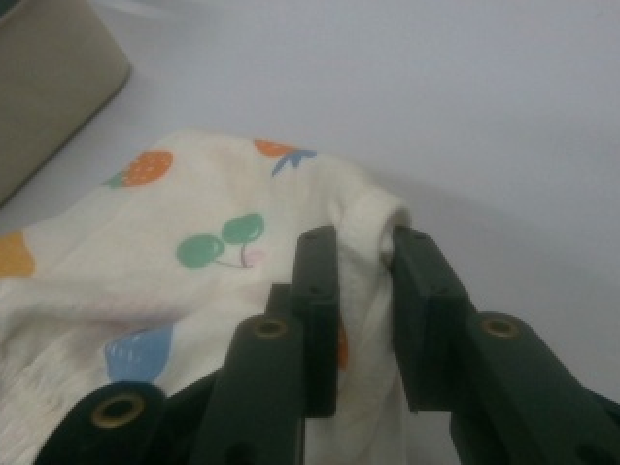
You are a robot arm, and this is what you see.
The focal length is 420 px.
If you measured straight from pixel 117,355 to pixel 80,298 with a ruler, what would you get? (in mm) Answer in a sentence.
The straight-line distance between pixel 117,355 and pixel 80,298 is 23 mm.

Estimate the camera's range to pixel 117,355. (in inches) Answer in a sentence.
Pixel 117,355 has a depth from the camera of 4.0 in.

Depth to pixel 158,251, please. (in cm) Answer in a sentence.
The distance from the camera to pixel 158,251 is 13.7 cm.

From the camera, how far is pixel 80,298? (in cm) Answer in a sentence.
The distance from the camera to pixel 80,298 is 11.4 cm.

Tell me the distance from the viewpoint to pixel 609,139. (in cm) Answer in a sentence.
From the viewpoint of this photo, pixel 609,139 is 16.5 cm away.

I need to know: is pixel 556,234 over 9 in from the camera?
No

